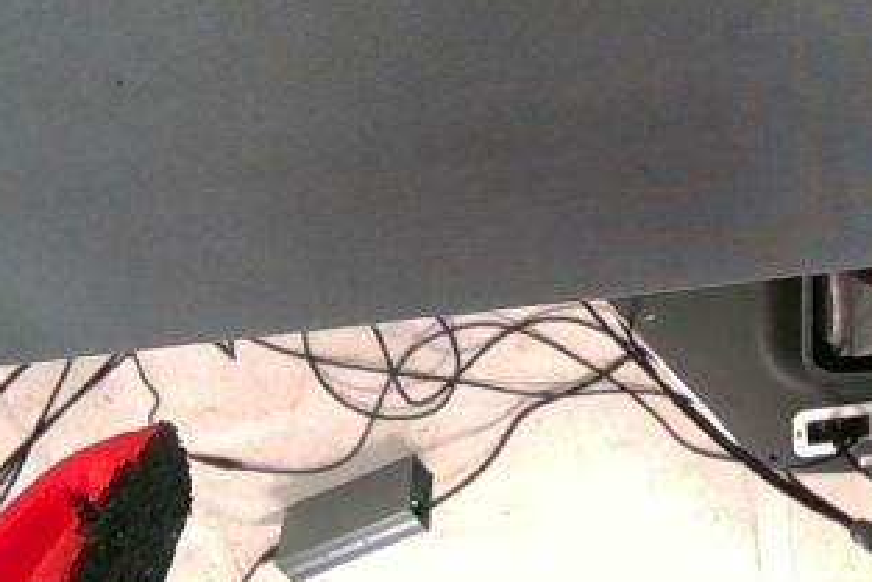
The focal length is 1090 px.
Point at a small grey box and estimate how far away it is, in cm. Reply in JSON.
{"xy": [377, 508], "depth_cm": 137.9}
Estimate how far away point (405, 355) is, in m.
1.33
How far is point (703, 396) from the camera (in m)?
0.98
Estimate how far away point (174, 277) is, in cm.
22.1
